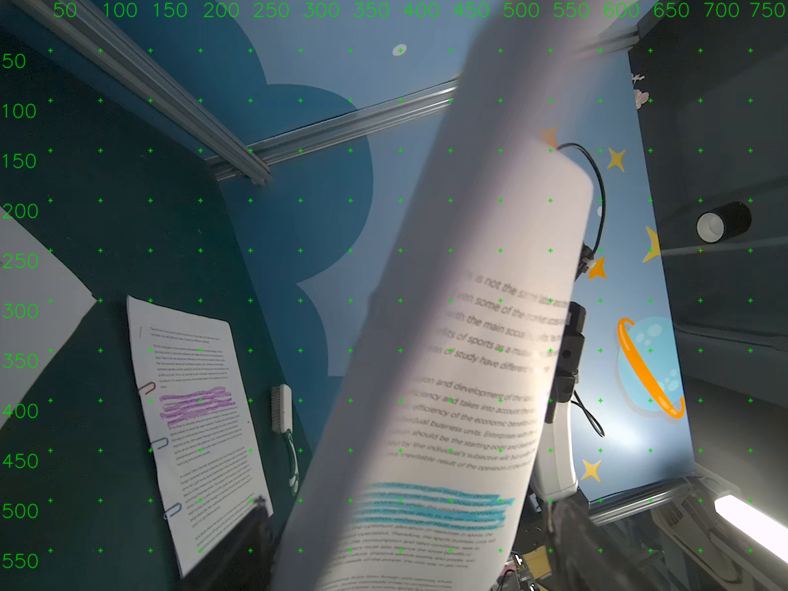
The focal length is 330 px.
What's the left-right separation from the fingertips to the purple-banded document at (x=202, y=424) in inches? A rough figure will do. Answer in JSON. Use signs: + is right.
{"right_in": -10}
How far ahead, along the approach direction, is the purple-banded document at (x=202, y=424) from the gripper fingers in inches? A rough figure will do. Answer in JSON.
{"result_in": 10}
